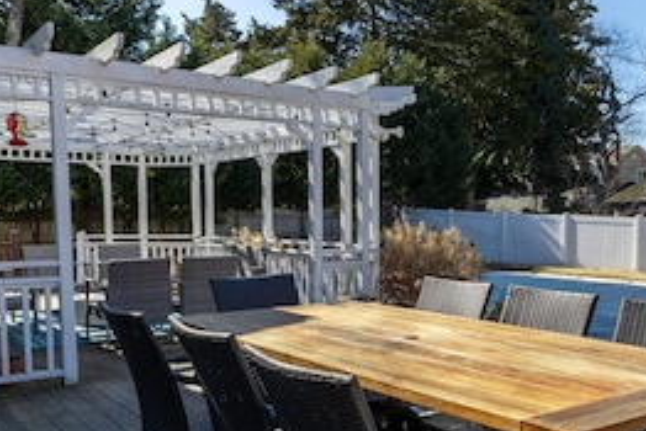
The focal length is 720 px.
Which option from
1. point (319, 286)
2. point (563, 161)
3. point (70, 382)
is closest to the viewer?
point (70, 382)

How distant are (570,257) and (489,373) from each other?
47.3 ft

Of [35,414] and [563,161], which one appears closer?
[35,414]

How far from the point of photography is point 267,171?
34.1 ft

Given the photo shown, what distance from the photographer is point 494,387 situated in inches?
77.4

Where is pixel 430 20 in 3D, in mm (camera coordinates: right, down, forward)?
(3665, -6346, 23928)

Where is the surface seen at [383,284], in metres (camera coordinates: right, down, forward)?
(0.79, 0.87, 8.81)

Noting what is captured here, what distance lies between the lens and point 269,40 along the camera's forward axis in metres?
25.2

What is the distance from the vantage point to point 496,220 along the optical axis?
56.4 feet

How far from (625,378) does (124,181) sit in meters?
13.9

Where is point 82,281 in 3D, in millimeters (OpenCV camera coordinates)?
(-2641, 782, 8509)

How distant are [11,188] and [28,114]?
5.03 metres

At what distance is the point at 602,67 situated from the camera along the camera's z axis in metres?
25.1

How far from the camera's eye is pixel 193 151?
10.8m

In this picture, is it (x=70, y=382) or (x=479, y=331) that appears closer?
(x=479, y=331)

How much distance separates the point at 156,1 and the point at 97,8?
154cm

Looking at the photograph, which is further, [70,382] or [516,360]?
[70,382]

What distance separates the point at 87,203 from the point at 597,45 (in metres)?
18.3

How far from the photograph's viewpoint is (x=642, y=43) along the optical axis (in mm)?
22424

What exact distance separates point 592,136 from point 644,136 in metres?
2.69

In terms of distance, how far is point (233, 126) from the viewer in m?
8.58

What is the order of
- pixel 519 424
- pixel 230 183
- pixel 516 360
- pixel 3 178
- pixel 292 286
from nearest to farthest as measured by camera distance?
pixel 519 424
pixel 516 360
pixel 292 286
pixel 3 178
pixel 230 183

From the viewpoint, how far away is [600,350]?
2.44 m
